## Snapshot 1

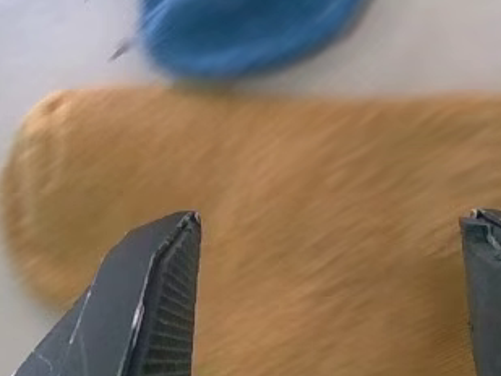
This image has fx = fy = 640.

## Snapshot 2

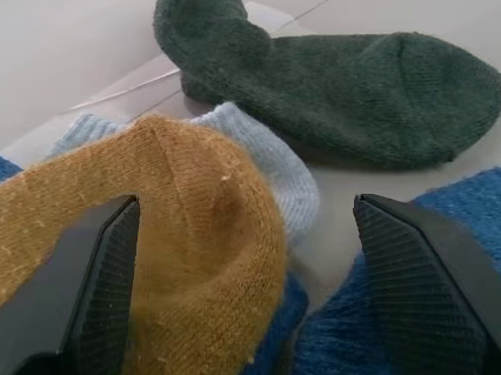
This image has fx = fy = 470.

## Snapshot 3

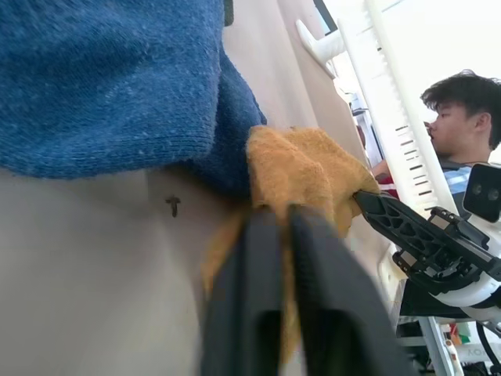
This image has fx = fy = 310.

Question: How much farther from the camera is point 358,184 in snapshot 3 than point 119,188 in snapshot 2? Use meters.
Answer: 0.10 m

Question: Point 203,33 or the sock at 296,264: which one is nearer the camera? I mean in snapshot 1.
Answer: the sock at 296,264

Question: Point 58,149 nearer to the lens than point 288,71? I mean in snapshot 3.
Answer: yes

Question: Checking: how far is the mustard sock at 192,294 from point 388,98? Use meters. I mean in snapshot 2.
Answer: 0.10 m

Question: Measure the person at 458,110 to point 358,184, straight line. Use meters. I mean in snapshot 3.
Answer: 0.85 m

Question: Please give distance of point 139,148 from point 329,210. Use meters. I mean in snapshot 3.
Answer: 0.08 m

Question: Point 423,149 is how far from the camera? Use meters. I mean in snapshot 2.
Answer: 0.15 m

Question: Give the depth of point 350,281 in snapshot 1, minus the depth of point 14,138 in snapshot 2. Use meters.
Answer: -0.05 m

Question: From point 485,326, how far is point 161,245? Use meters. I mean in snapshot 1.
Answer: 0.04 m

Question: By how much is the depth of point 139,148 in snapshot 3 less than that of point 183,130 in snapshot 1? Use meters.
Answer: 0.09 m

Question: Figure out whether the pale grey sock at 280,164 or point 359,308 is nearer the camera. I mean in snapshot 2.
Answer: point 359,308

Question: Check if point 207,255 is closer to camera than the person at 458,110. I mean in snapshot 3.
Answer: yes

